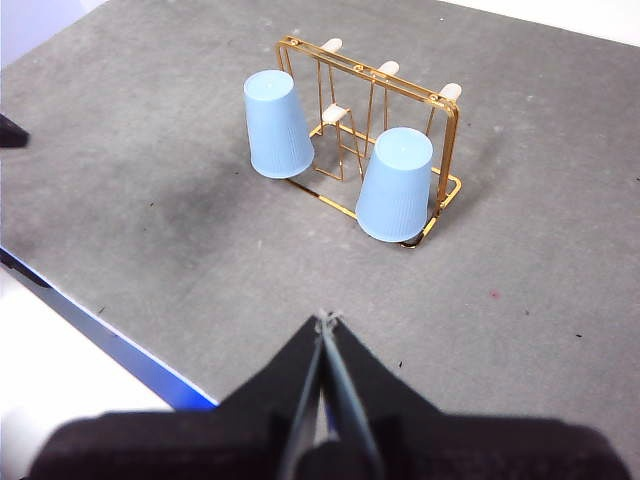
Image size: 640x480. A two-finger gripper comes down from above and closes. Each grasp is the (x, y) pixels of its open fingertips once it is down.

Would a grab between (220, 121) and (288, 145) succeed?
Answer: No

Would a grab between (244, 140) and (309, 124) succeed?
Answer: No

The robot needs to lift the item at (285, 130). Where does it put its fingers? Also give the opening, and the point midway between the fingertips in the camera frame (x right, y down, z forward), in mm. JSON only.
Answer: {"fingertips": [[237, 118], [309, 104]], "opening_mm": 81, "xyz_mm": [-60, -141, 500]}

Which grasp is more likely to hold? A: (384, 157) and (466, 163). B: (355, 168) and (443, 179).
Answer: B

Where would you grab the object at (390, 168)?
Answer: [[362, 168], [436, 175]]

